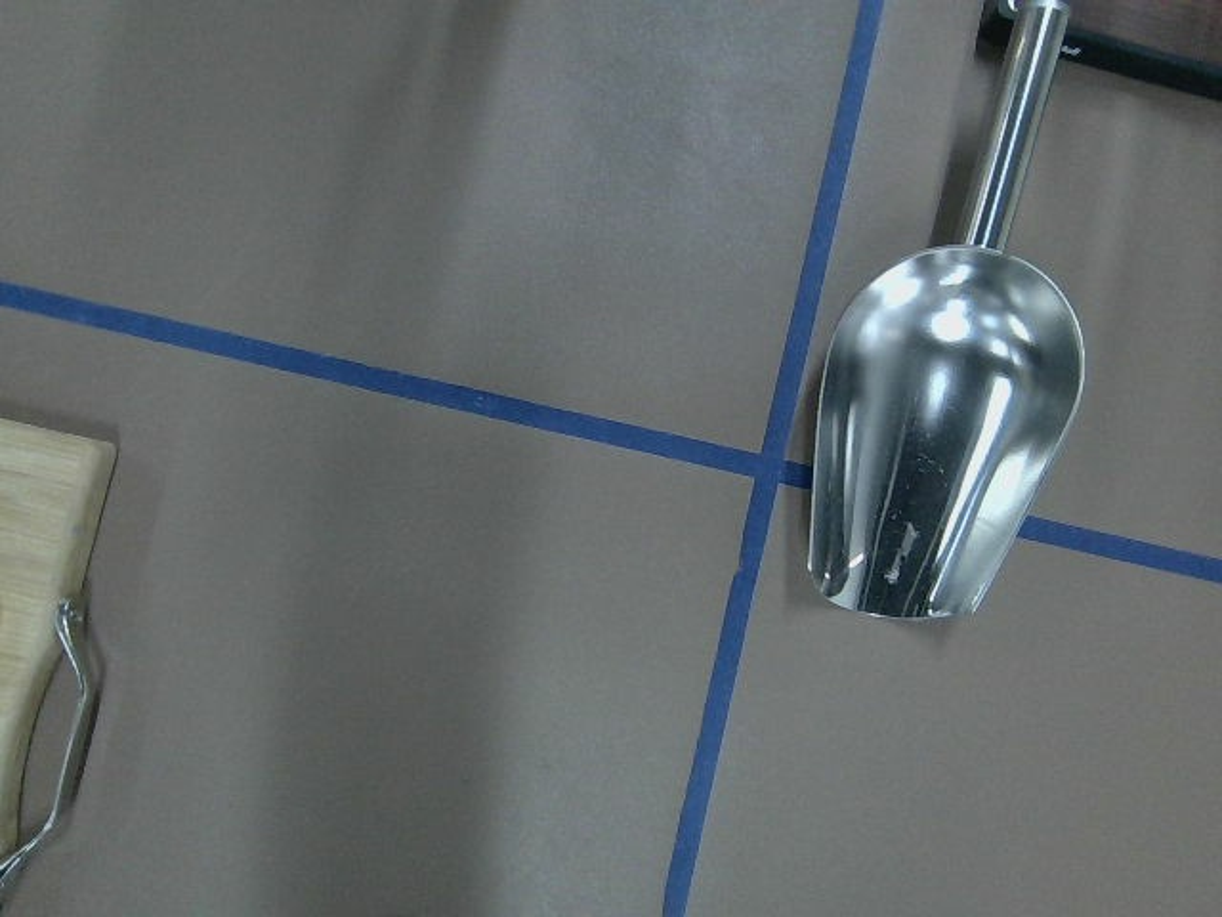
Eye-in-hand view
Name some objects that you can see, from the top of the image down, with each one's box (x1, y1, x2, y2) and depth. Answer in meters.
- metal scoop: [810, 0, 1085, 617]; 0.332 m
- wooden board: [0, 418, 115, 850]; 0.338 m

